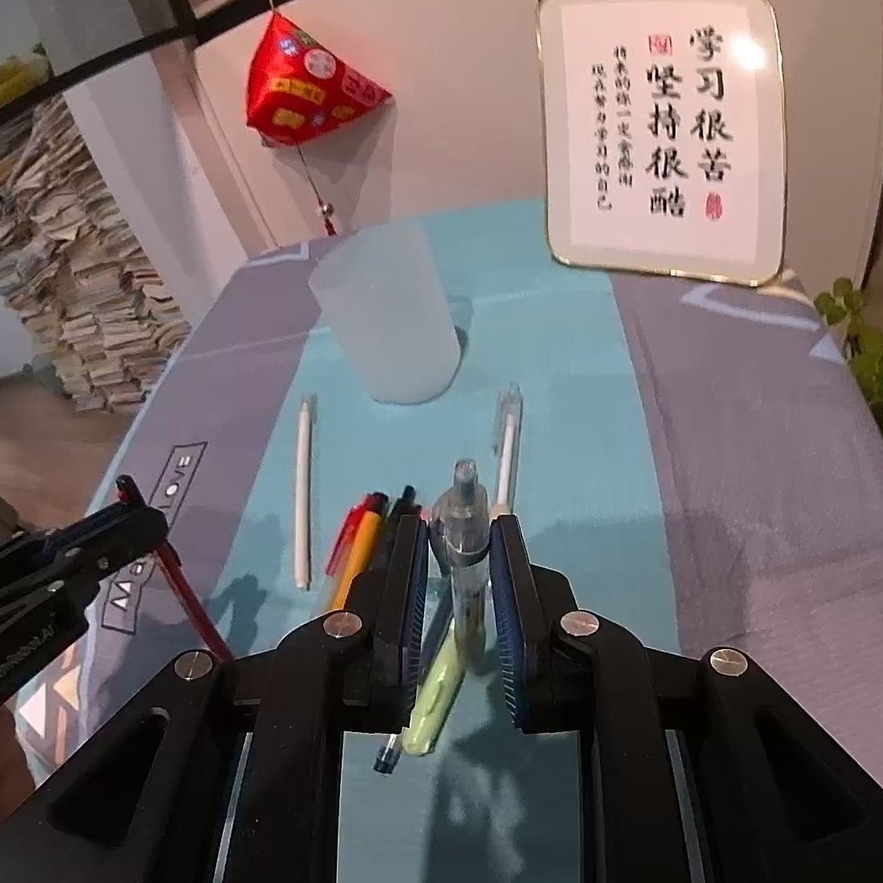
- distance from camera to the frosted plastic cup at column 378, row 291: 25.7 centimeters.
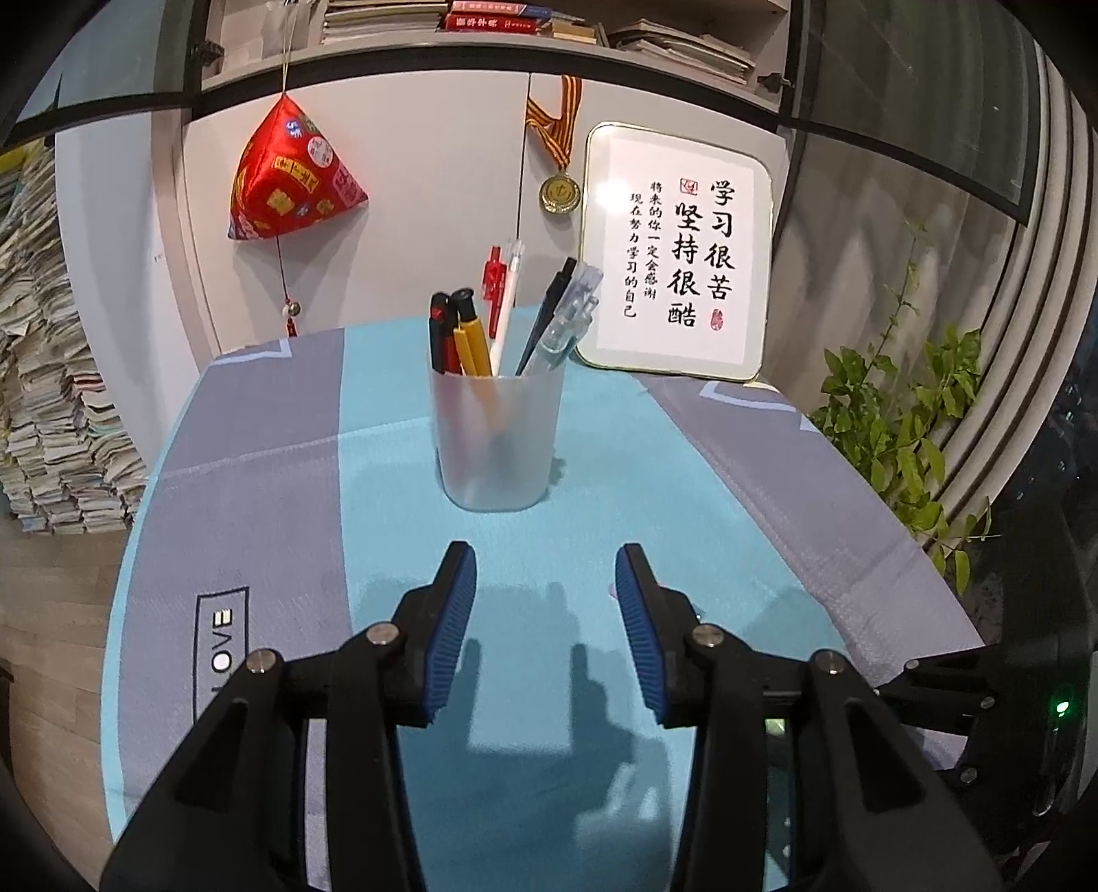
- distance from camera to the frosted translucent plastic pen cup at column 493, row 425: 20.0 centimeters.
